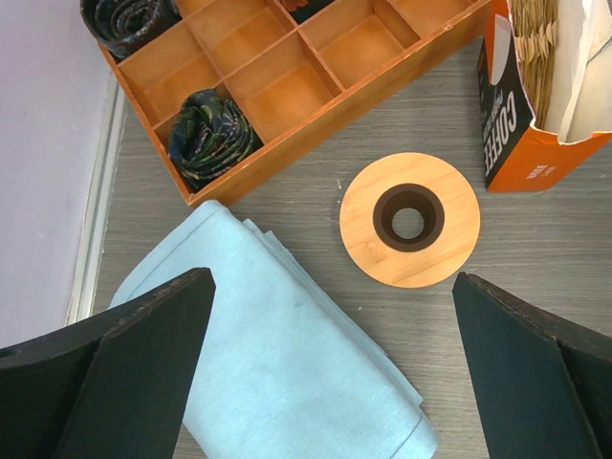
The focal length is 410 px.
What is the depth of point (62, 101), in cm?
44.2
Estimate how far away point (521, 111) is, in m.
0.26
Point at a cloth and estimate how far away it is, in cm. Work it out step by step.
Pixel: (214, 139)
Edges: (183, 103), (229, 168)
Apparent size = √((229 − 183)² + (168 − 103)²) = 80 px
Actual size ≈ 6.7 cm
Distance from the camera = focal length × actual size / apparent size = 410 × 6.7 / 80 = 34.3 cm
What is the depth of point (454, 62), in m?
0.41
